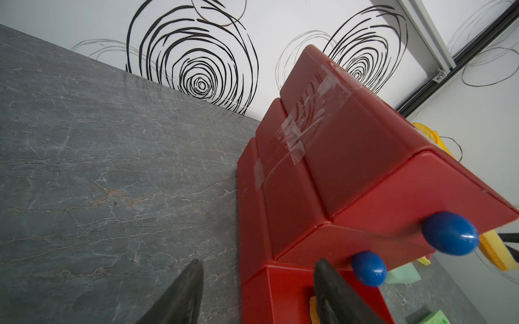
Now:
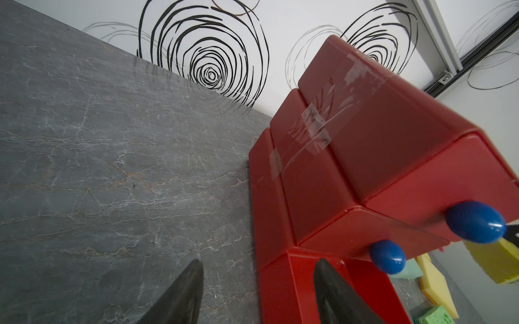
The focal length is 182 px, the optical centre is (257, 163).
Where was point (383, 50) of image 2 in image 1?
[374, 52]
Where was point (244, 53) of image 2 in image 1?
[233, 62]
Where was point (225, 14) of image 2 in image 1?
[212, 25]
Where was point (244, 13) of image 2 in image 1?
[230, 23]
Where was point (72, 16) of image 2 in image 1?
[60, 35]
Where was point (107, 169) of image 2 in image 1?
[87, 188]
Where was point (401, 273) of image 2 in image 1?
[395, 279]
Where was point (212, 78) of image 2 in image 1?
[202, 88]
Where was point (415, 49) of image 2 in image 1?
[406, 49]
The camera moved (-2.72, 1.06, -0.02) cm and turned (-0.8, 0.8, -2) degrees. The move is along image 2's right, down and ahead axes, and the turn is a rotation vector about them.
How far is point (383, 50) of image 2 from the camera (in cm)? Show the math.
Match in image 1: (374, 52)
Lens distortion: small, but non-square pixels can throw off triangulation
Depth ≈ 57.0 cm
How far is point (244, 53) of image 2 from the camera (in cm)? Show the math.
Match in image 1: (233, 62)
Lens distortion: small, but non-square pixels can throw off triangulation
Depth ≈ 47.2 cm
